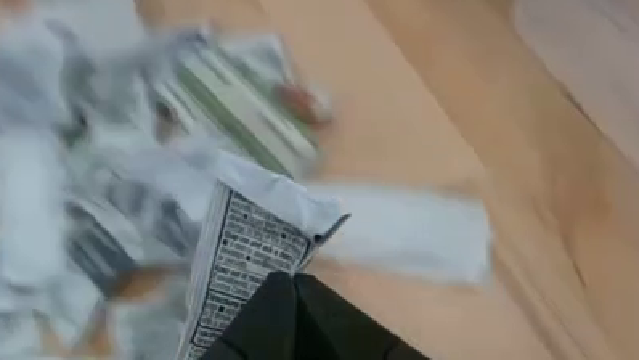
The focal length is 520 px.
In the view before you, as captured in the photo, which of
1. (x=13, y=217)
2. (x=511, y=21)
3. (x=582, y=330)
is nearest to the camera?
(x=582, y=330)

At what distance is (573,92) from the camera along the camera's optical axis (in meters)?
0.22

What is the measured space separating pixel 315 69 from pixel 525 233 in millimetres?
111

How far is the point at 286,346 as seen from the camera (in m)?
0.07

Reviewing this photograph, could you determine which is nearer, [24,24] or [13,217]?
[13,217]

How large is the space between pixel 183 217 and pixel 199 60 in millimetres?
79

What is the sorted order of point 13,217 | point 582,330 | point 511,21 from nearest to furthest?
1. point 582,330
2. point 13,217
3. point 511,21

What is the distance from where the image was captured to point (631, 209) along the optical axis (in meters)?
0.20

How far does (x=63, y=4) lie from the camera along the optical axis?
24.5cm

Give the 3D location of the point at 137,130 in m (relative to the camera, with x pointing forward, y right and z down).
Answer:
(0.228, -0.082, -0.022)

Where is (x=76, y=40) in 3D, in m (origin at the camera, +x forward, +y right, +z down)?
(0.235, -0.115, -0.066)

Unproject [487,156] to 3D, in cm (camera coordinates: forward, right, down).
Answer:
(21.6, 6.4, -0.9)

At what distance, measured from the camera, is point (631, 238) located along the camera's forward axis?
0.20m

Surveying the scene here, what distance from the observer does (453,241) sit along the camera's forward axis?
0.20m

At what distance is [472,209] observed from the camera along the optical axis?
0.677ft

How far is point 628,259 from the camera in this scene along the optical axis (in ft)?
0.64

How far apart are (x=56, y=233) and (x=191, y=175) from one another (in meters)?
0.06

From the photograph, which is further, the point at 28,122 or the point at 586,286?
the point at 28,122

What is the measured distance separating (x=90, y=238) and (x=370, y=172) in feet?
0.39

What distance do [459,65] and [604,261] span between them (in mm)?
95

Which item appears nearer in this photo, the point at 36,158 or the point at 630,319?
the point at 630,319

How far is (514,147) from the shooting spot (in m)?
0.22

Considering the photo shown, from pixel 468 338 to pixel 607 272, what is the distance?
0.173ft
